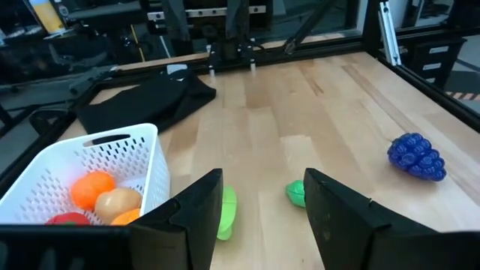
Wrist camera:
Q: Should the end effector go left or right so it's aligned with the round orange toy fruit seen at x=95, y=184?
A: It's left for the round orange toy fruit seen at x=95, y=184.
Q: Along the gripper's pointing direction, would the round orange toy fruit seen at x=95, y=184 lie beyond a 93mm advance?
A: yes
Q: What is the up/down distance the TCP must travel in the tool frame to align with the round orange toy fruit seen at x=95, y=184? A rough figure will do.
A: A correction of 107mm down.
